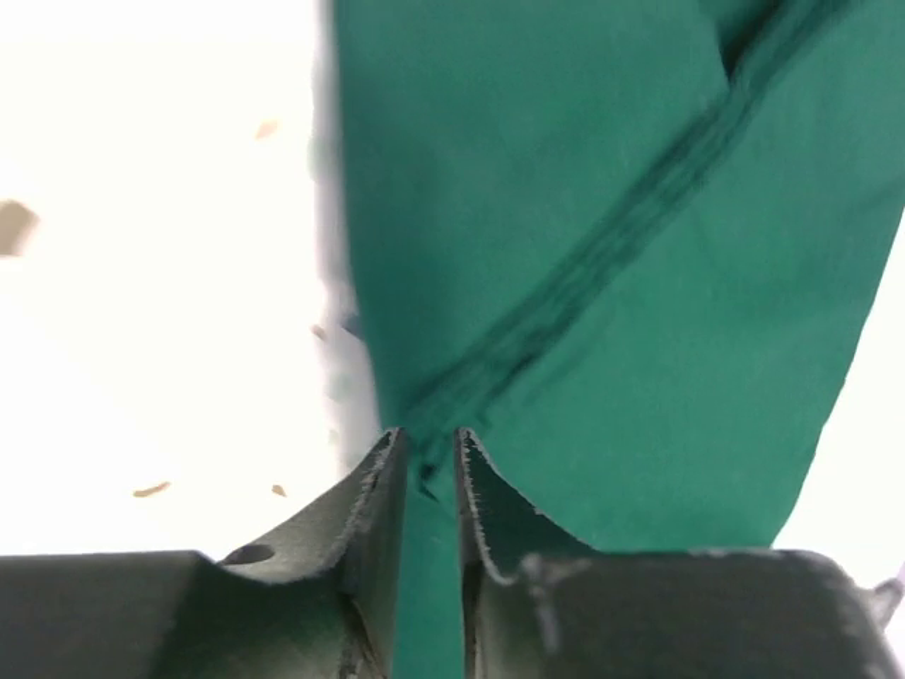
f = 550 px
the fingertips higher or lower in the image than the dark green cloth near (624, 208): lower
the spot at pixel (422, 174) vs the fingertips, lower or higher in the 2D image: higher
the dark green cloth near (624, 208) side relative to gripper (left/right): right
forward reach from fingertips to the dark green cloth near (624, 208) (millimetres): 101
